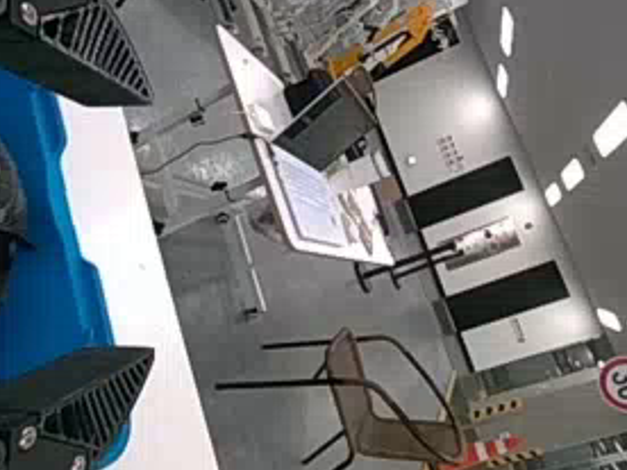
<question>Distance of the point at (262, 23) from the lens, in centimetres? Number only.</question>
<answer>444.8</answer>
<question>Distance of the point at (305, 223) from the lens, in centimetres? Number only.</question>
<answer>119.1</answer>
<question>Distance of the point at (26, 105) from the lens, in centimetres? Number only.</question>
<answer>33.2</answer>
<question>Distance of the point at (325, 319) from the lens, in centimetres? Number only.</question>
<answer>333.9</answer>
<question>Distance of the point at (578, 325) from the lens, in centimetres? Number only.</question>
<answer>839.4</answer>
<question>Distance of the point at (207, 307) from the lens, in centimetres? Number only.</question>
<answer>203.7</answer>
